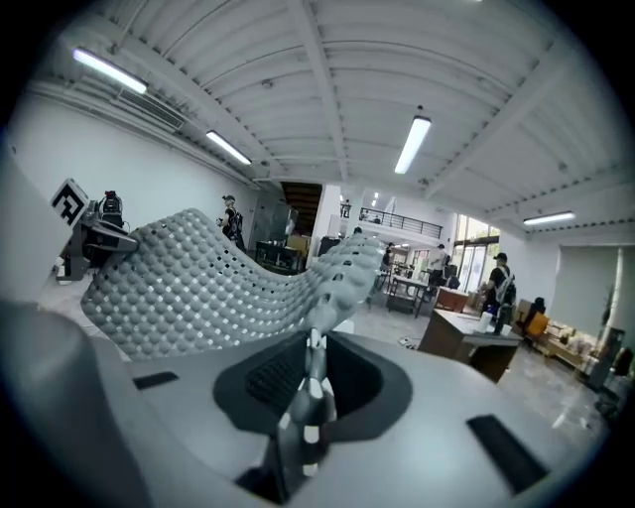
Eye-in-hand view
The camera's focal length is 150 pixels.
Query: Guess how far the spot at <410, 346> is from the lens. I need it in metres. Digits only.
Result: 1.46
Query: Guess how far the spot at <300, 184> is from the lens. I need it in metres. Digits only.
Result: 3.95
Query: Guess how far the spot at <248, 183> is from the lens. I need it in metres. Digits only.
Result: 3.79
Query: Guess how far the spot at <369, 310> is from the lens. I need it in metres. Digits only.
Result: 2.92
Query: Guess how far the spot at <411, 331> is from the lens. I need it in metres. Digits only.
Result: 2.14
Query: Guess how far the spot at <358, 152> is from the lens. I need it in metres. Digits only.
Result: 2.29
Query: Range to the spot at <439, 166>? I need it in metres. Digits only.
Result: 1.89
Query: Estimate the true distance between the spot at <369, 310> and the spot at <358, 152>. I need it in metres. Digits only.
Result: 3.04
